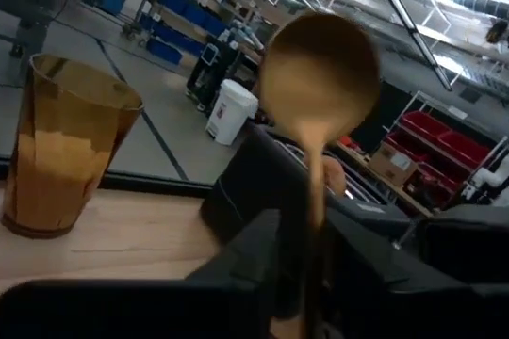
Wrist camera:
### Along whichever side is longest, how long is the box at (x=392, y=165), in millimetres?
I'd put the box at (x=392, y=165) at 345 millimetres.

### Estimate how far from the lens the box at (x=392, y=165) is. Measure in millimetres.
Its depth is about 2603 millimetres.

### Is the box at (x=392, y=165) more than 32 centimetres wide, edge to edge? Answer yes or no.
no

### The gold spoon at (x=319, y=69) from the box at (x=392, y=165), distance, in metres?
2.667 metres or so.

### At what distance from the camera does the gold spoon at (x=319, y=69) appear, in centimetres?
12.1 centimetres from the camera.

